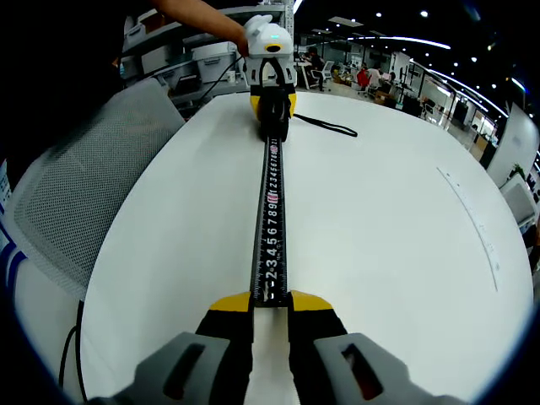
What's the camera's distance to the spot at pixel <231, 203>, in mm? approx. 190 millimetres
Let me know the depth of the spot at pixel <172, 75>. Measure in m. approx. 0.93 metres
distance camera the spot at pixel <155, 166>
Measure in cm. approx. 24 centimetres
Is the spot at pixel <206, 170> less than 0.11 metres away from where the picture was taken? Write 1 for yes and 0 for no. 0
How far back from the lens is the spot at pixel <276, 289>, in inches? approx. 5 inches
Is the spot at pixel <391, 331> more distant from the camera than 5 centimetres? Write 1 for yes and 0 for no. 1
